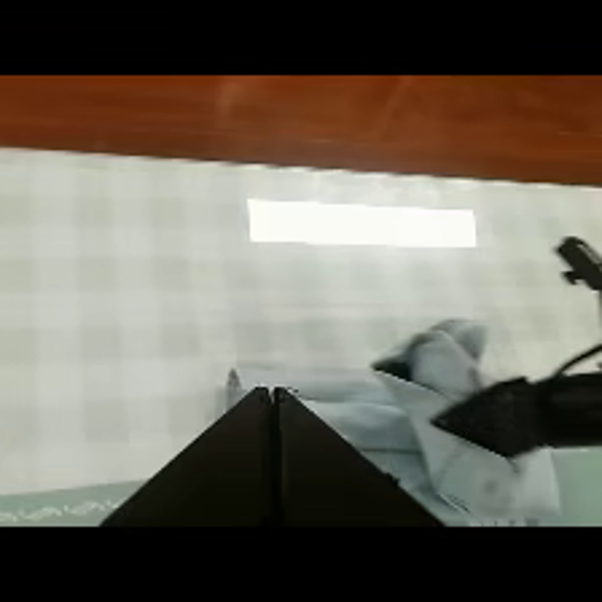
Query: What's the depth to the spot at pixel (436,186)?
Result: 860mm.
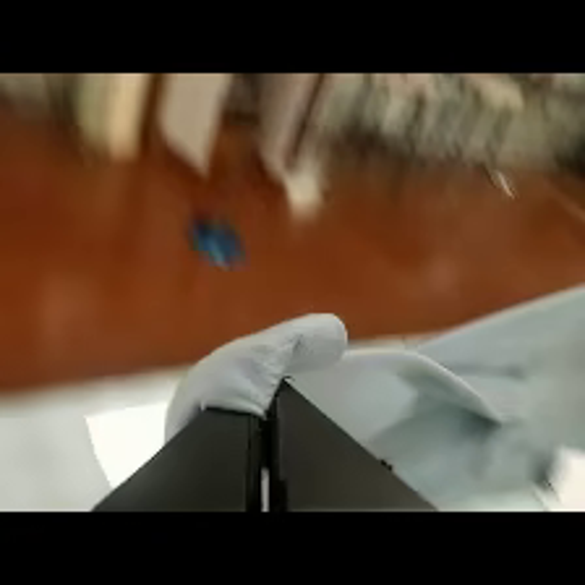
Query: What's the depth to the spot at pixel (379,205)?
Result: 1544mm.
